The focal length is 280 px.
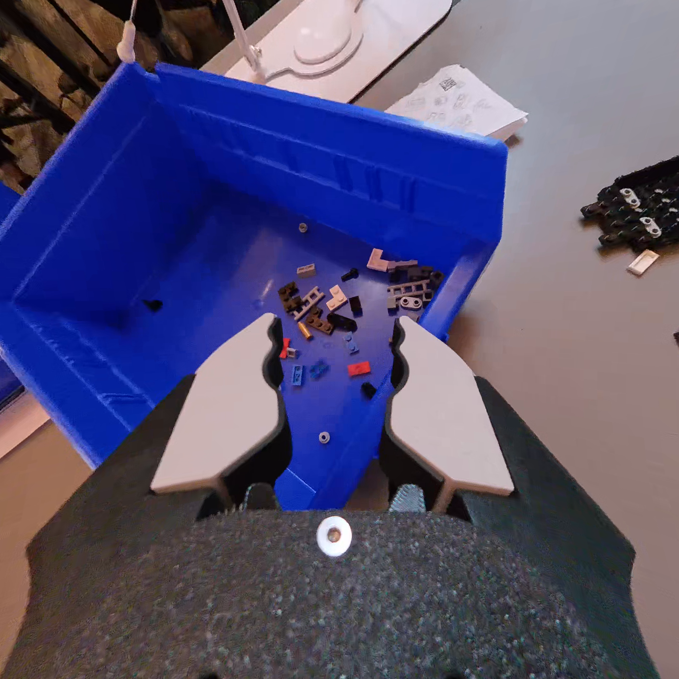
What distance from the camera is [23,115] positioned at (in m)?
1.645

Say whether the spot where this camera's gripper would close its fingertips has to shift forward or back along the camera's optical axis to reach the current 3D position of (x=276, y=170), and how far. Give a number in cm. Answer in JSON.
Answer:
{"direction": "forward", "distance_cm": 7.7}

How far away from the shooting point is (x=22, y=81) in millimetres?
1172

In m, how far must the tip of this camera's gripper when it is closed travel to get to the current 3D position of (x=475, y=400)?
0.078

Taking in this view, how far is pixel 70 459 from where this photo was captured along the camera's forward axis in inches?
10.45

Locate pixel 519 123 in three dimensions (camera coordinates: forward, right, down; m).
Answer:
(0.217, 0.137, -0.164)

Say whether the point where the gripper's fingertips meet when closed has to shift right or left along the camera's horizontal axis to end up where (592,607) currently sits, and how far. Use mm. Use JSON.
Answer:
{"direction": "right", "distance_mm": 41}

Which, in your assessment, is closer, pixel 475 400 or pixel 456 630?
pixel 456 630

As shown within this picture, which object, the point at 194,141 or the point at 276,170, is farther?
the point at 194,141

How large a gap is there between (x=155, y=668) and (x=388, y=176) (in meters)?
0.192

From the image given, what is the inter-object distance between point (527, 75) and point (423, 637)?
1.171 ft

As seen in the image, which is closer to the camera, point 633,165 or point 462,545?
point 462,545

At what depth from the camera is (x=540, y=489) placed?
0.060 meters

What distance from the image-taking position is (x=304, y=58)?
29.6 cm

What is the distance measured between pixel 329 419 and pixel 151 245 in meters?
0.244

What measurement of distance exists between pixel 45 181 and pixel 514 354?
350mm

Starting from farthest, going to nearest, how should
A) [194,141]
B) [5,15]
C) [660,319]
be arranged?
[5,15]
[194,141]
[660,319]

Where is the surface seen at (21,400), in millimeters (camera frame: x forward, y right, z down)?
(300, -335, 64)

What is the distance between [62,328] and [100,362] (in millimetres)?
51

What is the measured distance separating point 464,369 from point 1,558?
42.8 centimetres

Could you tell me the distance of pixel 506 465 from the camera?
65 mm

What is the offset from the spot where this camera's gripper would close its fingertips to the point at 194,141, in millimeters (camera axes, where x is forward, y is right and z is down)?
(109, -128, -166)

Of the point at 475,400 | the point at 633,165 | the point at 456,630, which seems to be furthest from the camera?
the point at 633,165

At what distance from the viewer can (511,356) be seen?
19.0 cm

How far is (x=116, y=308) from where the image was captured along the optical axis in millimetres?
281

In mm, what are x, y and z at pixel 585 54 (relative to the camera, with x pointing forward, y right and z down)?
(227, 196, -227)

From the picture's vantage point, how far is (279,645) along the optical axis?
38 mm
